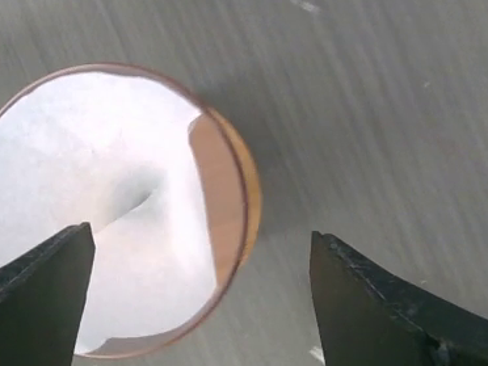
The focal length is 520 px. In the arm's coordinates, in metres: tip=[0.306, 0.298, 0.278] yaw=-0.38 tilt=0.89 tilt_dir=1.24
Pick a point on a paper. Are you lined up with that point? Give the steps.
Paper: at (91, 147)
Going straight down, the gripper lands at: (207, 229)
Offset right in the picture ≈ -0.046 m
Offset up in the picture ≈ 0.031 m
Picture right, in the arm's axes = (cos(yaw), sin(yaw)) = (cos(-0.38), sin(-0.38)) = (0.929, -0.371)
Picture up, in the arm's axes = (-sin(yaw), cos(yaw)) = (0.371, 0.929)
Move = offset right × picture right + offset up × picture up = -0.046 × (0.929, -0.371) + 0.031 × (0.371, 0.929) = (-0.031, 0.046) m
New position = tip + move = (0.306, 0.298) + (-0.031, 0.046) = (0.275, 0.344) m
Distance to move = √((-0.031)² + 0.046²) = 0.055 m
Lined up (within 0.02 m)? 0.055 ≥ 0.02, so no
